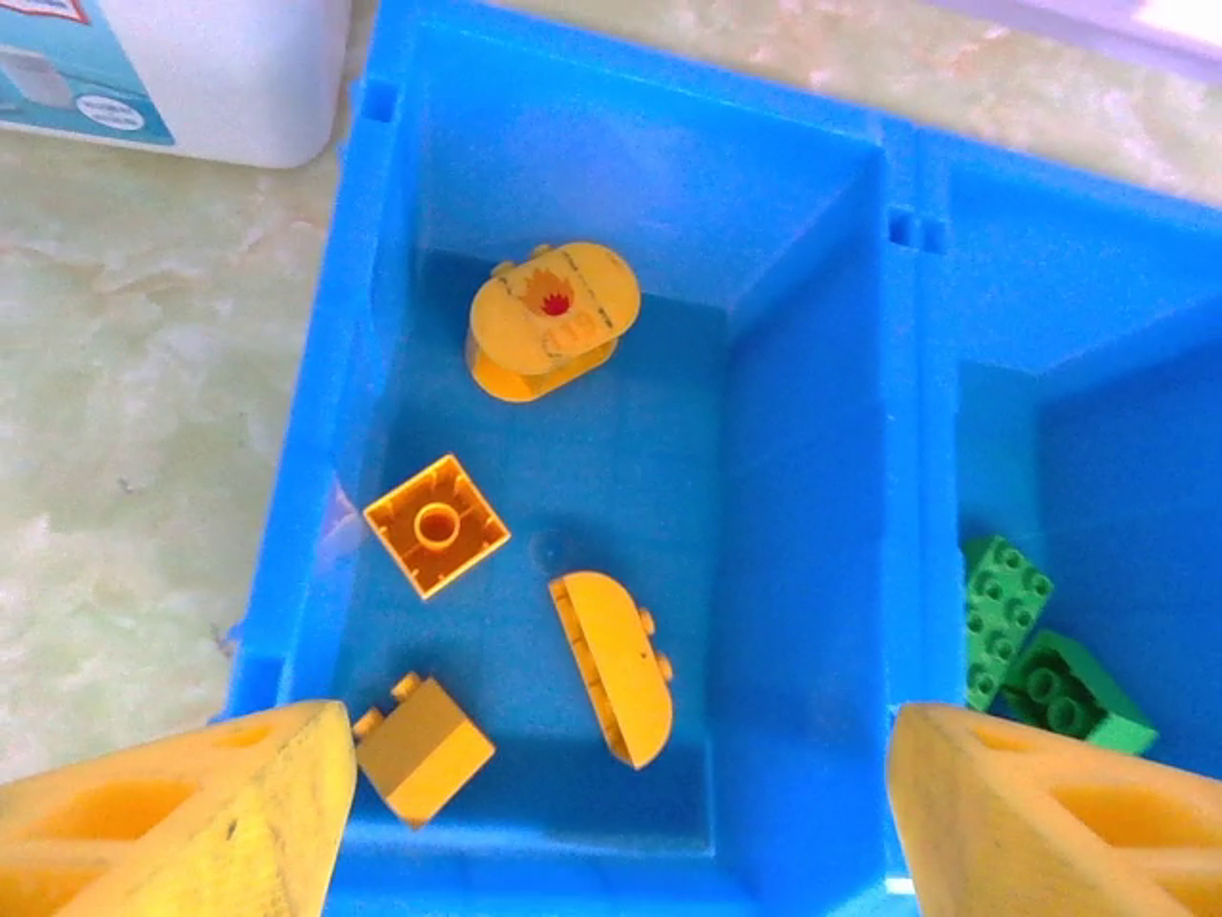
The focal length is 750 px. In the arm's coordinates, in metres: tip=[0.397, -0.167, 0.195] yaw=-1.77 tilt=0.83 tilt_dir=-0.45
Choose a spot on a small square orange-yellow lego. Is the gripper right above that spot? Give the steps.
Small square orange-yellow lego: pixel (417, 753)
Where the gripper would land: (485, 680)
Offset right in the picture ≈ -0.021 m
Offset up in the picture ≈ -0.022 m
Picture right, in the arm's axes = (cos(yaw), sin(yaw)) = (cos(-1.77), sin(-1.77)) = (-0.198, -0.980)
Picture up, in the arm's axes = (-sin(yaw), cos(yaw)) = (0.980, -0.198)
Move = offset right * picture right + offset up * picture up = -0.021 * (-0.198, -0.980) + (-0.022) * (0.980, -0.198) = (-0.017, 0.025) m
Goal = tip + move = (0.397, -0.167) + (-0.017, 0.025) = (0.380, -0.142) m
Length of the move = sqrt((-0.017)^2 + 0.025^2) = 0.030 m
Lined up (within 0.02 m)? 0.030 >= 0.02, so no
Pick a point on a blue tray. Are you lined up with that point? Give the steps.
Blue tray: pixel (909, 342)
Where the gripper would land: (485, 680)
Offset right in the picture ≈ 0.096 m
Offset up in the picture ≈ 0.089 m
Picture right, in the arm's axes = (cos(yaw), sin(yaw)) = (cos(-1.77), sin(-1.77)) = (-0.198, -0.980)
Picture up, in the arm's axes = (-sin(yaw), cos(yaw)) = (0.980, -0.198)
Move = offset right * picture right + offset up * picture up = 0.096 * (-0.198, -0.980) + 0.089 * (0.980, -0.198) = (0.068, -0.112) m
Goal = tip + move = (0.397, -0.167) + (0.068, -0.112) = (0.465, -0.279) m
Length of the move = sqrt(0.068^2 + (-0.112)^2) = 0.131 m
Lined up (within 0.02 m)? 0.131 >= 0.02, so no
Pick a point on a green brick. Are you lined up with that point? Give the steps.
Green brick: pixel (1007, 591)
Where the gripper would land: (485, 680)
Offset right in the picture ≈ 0.200 m
Offset up in the picture ≈ 0.036 m
Picture right, in the arm's axes = (cos(yaw), sin(yaw)) = (cos(-1.77), sin(-1.77)) = (-0.198, -0.980)
Picture up, in the arm's axes = (-sin(yaw), cos(yaw)) = (0.980, -0.198)
Move = offset right * picture right + offset up * picture up = 0.200 * (-0.198, -0.980) + 0.036 * (0.980, -0.198) = (-0.004, -0.203) m
Goal = tip + move = (0.397, -0.167) + (-0.004, -0.203) = (0.393, -0.370) m
Length of the move = sqrt((-0.004)^2 + (-0.203)^2) = 0.203 m
Lined up (within 0.02 m)? 0.203 >= 0.02, so no
